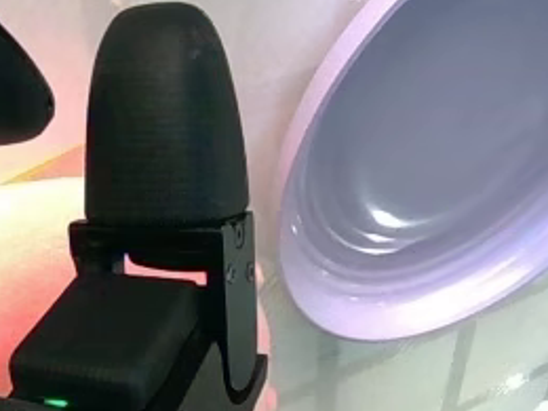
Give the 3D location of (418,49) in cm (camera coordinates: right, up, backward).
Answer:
(5.0, 5.5, -31.4)

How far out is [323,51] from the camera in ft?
0.979

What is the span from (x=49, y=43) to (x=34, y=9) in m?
0.012

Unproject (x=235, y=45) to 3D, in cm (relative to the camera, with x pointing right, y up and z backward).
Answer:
(-1.3, 5.2, -27.5)

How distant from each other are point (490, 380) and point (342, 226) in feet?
0.720

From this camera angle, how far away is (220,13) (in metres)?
0.265

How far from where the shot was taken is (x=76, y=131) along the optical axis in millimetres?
259

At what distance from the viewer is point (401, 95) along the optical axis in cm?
32.4

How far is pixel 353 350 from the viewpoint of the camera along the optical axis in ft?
1.355

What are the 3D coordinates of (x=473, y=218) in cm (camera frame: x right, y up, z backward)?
(8.7, -0.6, -38.5)

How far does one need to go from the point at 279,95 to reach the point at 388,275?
10.9 cm

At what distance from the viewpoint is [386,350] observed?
0.430 meters

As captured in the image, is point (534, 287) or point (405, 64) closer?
point (405, 64)

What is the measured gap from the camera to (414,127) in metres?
0.338

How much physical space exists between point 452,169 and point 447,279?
5.3 cm

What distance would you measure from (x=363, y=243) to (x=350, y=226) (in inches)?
0.49

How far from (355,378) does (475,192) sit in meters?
0.116

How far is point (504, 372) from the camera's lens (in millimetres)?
513

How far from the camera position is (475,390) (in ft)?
1.674
